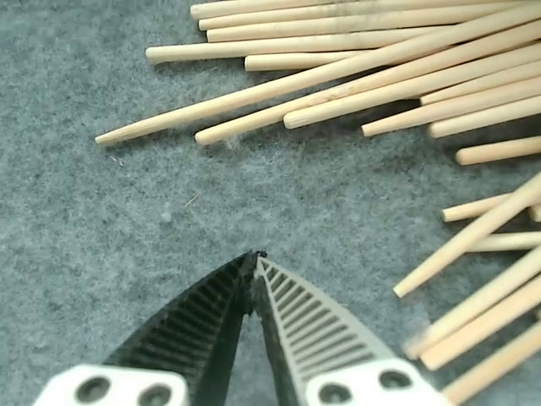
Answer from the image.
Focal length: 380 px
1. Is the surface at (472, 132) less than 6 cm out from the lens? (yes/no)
no
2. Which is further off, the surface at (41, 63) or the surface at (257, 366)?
The more distant is the surface at (41, 63).
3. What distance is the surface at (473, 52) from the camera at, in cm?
About 12.5 cm.
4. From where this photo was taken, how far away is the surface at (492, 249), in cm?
12.2 cm or so.
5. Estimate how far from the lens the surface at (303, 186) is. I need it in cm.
It's roughly 13.8 cm from the lens.
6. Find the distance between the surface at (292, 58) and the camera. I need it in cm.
The camera is 13.8 cm from the surface at (292, 58).
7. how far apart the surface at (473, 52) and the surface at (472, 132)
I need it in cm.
It's about 2.6 cm.
